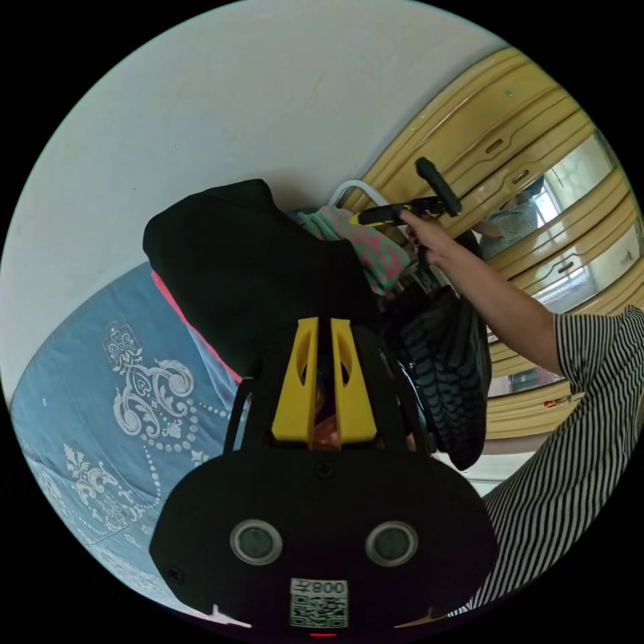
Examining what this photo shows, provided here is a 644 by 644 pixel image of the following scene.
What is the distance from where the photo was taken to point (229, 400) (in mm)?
359

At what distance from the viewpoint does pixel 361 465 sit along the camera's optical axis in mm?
48

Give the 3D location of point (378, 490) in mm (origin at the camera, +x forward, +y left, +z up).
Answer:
(41, -16, -47)

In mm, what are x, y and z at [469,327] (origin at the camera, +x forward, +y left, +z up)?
(243, -229, 2)

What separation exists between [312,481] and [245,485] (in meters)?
0.02

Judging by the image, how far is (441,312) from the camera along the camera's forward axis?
0.27 m

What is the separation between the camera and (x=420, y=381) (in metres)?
0.29

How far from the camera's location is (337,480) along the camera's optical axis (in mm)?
44

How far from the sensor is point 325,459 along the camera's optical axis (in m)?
0.05

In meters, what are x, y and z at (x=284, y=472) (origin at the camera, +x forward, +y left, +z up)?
(0.046, 0.012, -0.043)

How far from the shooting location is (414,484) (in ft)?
0.13

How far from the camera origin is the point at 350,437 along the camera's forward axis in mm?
63

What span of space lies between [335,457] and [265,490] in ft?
0.08

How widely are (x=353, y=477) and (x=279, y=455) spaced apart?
0.02 meters

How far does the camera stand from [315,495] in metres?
0.04
